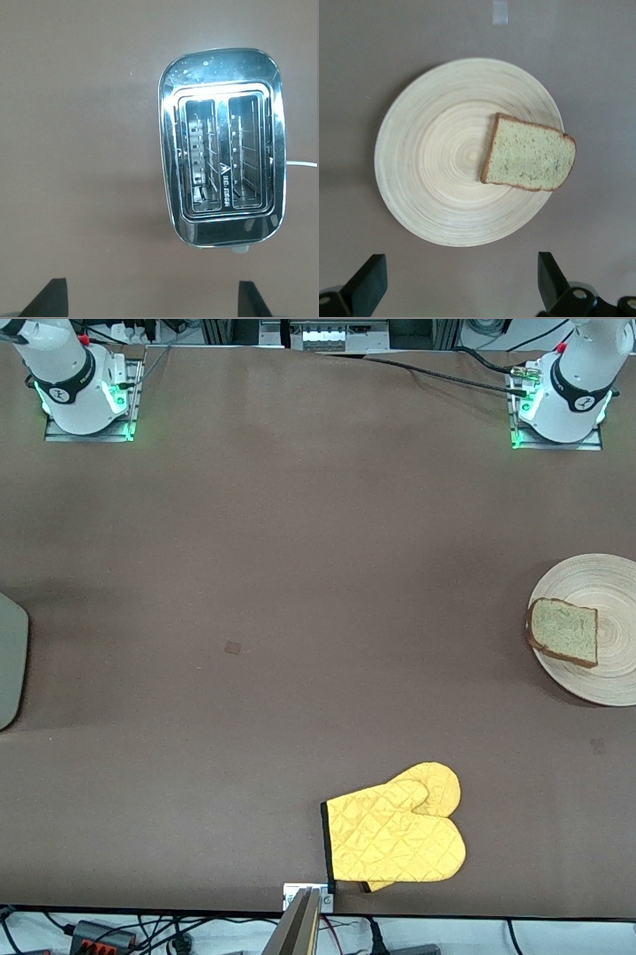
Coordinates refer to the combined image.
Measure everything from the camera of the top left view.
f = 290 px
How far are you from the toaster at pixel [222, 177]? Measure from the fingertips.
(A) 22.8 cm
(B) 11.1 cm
(A) 22.8 cm
